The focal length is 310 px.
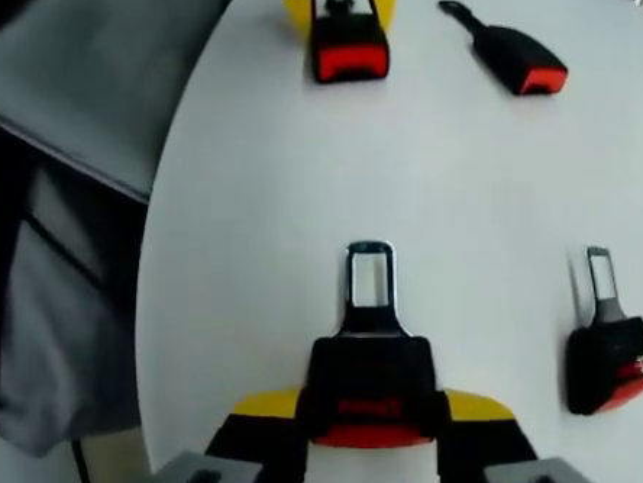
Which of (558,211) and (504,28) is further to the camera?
(504,28)

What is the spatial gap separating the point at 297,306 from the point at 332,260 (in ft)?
0.091

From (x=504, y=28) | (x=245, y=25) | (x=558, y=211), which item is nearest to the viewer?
(x=558, y=211)

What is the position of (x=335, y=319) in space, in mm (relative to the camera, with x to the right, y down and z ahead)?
(6, 36, 137)

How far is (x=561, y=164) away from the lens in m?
0.149

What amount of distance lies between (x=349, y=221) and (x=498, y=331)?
92 mm

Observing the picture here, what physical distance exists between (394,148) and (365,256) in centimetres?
6.6

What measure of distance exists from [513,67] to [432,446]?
0.239 m

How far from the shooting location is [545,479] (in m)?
0.039

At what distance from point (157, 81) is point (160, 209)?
14.4 cm

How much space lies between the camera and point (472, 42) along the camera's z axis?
194 mm

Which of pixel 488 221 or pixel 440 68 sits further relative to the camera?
pixel 440 68

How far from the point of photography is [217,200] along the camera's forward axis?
0.169 meters

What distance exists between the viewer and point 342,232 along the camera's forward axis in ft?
0.497

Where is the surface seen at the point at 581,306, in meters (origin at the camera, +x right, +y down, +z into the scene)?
(0.139, 0.034, 0.118)

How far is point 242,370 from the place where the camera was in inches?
5.28

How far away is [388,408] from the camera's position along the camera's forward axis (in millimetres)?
98

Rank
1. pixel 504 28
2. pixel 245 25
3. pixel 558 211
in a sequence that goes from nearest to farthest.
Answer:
1. pixel 558 211
2. pixel 504 28
3. pixel 245 25

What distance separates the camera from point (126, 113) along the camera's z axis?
189 millimetres

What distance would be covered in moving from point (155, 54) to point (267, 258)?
24.1cm

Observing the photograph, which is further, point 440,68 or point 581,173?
point 440,68

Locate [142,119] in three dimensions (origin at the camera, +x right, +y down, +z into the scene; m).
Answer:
(-0.148, -0.099, 0.205)

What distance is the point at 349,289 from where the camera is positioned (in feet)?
0.451
